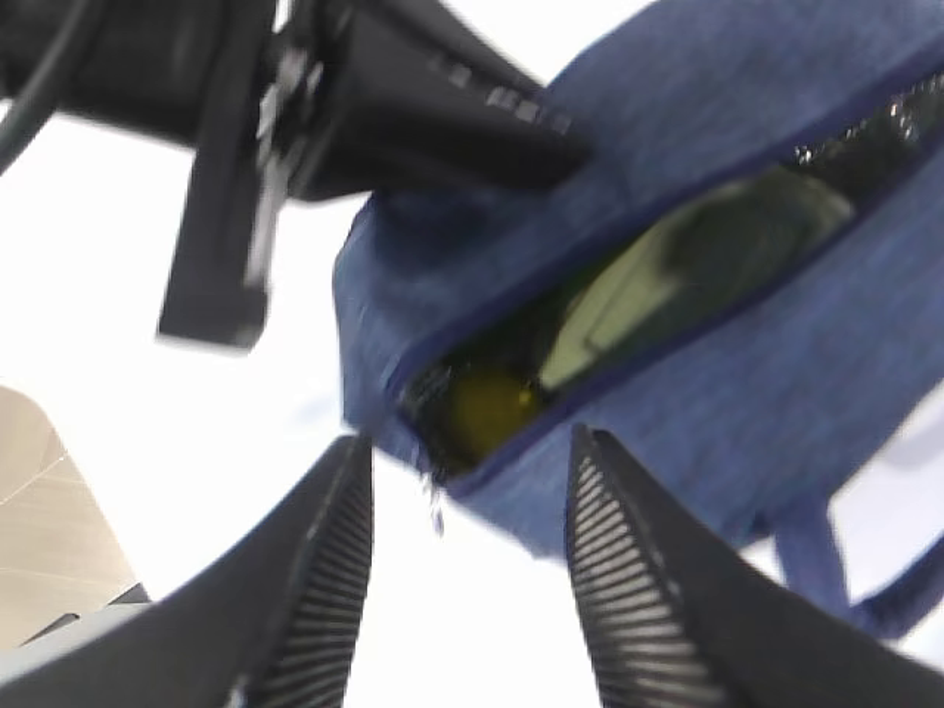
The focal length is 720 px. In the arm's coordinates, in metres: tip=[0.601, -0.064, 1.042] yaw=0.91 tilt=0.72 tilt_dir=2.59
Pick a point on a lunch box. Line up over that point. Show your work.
Lunch box: at (620, 301)
Going straight down, the gripper lands at: (505, 518)
Gap right in the image ≈ 0.035 m
Gap up in the image ≈ 0.048 m
Image right, in the arm's axes = (cos(yaw), sin(yaw)) = (cos(0.91), sin(0.91)) = (0.614, 0.790)
Image up, in the arm's axes = (-sin(yaw), cos(yaw)) = (-0.790, 0.614)
Move = gap right · image right + gap up · image up = 0.035 · (0.614, 0.790) + 0.048 · (-0.790, 0.614) = (-0.016, 0.057) m
New position = tip + move = (0.601, -0.064) + (-0.016, 0.057) = (0.585, -0.007) m
Distance to move = √((-0.016)² + 0.057²) = 0.059 m
Lined up already (within 0.02 m)? 0.059 ≥ 0.02, so no
